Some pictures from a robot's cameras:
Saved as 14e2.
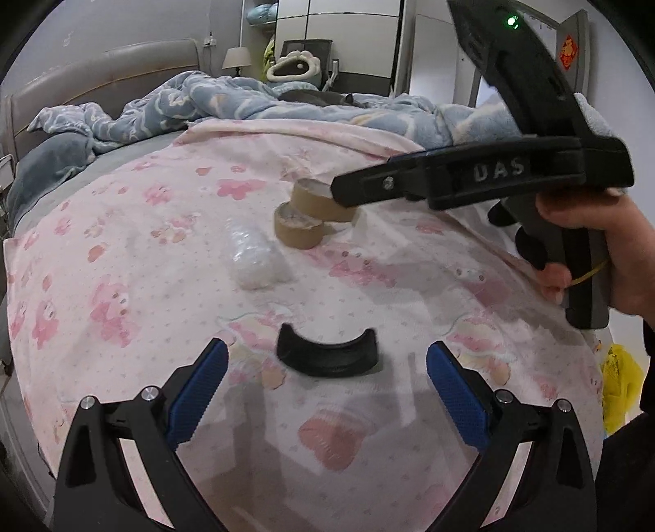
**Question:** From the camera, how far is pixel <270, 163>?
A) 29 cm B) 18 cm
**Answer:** A

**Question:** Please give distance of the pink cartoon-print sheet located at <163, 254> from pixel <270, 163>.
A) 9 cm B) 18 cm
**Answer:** B

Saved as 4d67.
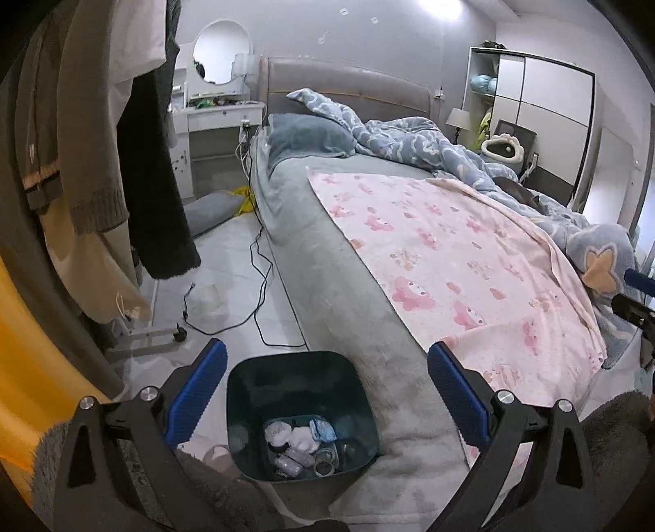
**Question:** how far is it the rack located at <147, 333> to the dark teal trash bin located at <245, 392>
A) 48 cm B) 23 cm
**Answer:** A

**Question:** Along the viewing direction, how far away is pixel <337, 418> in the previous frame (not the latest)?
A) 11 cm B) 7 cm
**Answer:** A

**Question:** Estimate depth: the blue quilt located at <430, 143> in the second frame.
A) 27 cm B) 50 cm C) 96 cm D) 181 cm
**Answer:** C

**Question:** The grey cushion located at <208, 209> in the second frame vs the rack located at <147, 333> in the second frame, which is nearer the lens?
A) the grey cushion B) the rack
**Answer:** B

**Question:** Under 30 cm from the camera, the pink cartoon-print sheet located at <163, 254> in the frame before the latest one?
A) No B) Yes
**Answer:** B

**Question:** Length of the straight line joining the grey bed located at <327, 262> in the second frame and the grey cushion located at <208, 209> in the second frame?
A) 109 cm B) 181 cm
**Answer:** A

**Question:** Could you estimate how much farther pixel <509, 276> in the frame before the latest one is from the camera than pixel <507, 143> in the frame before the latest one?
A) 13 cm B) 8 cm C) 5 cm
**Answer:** A

